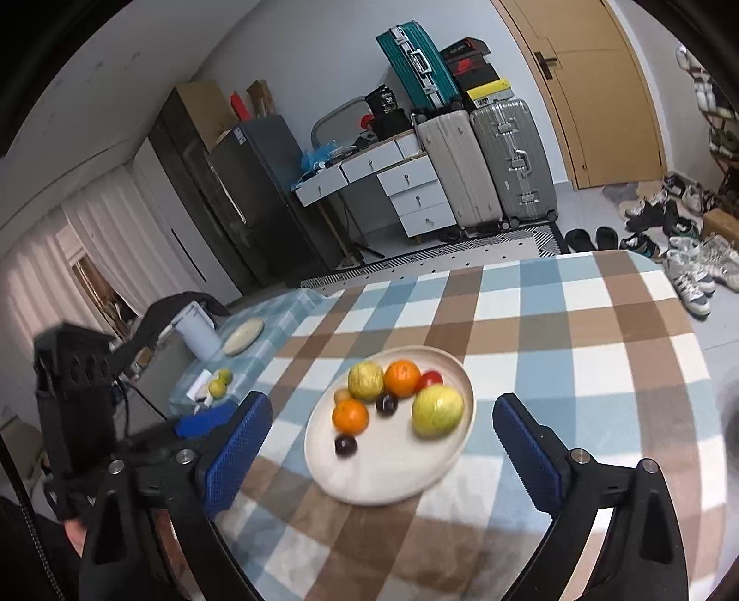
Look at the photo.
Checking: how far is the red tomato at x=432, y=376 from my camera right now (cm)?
29.8 cm

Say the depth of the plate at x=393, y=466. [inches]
10.1 in

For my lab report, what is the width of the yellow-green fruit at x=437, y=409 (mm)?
48 mm

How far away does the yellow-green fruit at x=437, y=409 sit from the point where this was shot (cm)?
24.2 cm

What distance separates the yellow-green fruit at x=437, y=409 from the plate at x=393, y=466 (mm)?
77 mm

